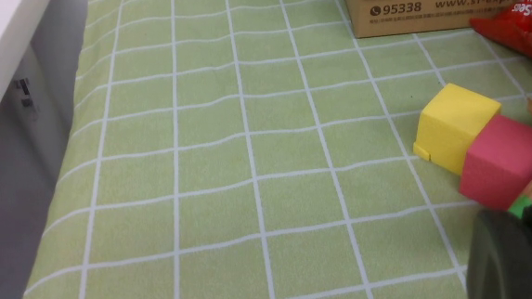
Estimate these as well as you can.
Q1. What's the yellow cube at (x=457, y=114)'s width, in inches? Format: JSON
A1. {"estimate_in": 1.4}

Q2. Tell me the distance between the pink block at (x=508, y=151) and the yellow cube at (x=457, y=114). Measure in inches. Format: JSON
A2. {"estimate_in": 1.5}

Q3. How far does the yellow cube at (x=457, y=114) lie from the point of view of this shot, in inches? Format: JSON
A3. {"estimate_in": 13.1}

Q4. Give me a length estimate for the yellow cube at (x=457, y=114). Measure in inches. Format: JSON
A4. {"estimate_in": 1.9}

